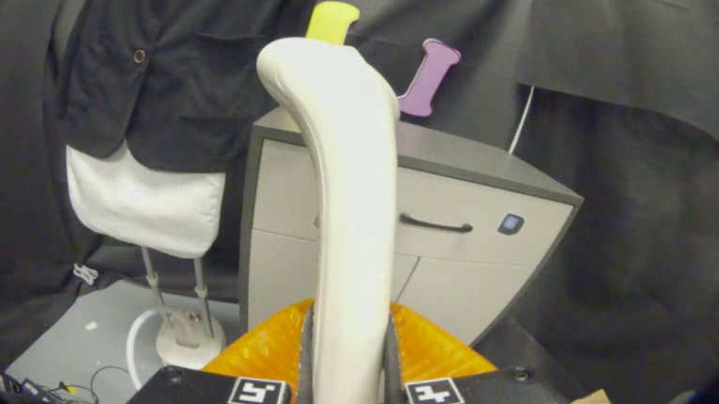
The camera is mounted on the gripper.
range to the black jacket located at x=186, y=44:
0.139 m.
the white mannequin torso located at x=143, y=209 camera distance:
0.172 m.
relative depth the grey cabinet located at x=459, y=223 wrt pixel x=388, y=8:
-0.110 m.
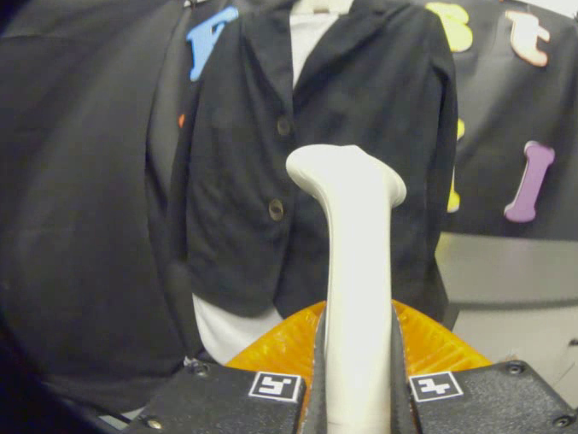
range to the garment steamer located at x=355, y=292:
0.097 m.
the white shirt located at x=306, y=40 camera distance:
0.147 m.
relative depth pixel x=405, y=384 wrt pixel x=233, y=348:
-0.103 m.
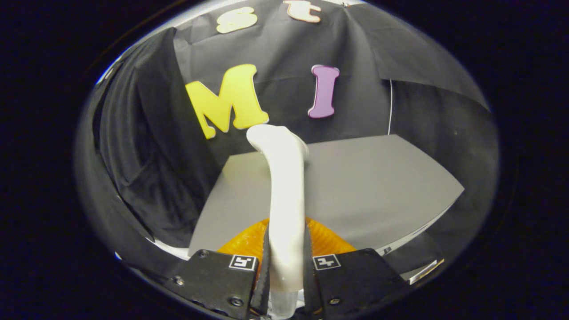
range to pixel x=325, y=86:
0.624 m.
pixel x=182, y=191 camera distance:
0.239 m.
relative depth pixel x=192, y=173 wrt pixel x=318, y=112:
-0.442 m.
